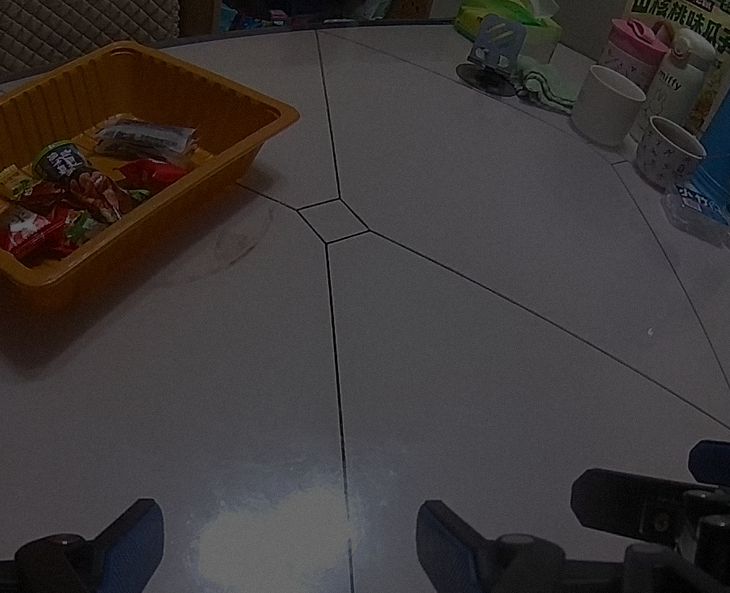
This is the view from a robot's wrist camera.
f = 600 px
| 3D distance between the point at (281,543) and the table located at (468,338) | 213mm |
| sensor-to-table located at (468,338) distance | 449mm |
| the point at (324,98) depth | 650mm |
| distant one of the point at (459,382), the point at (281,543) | the point at (459,382) |
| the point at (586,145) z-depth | 742mm |
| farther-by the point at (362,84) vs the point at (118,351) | 328mm |
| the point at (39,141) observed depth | 469mm |
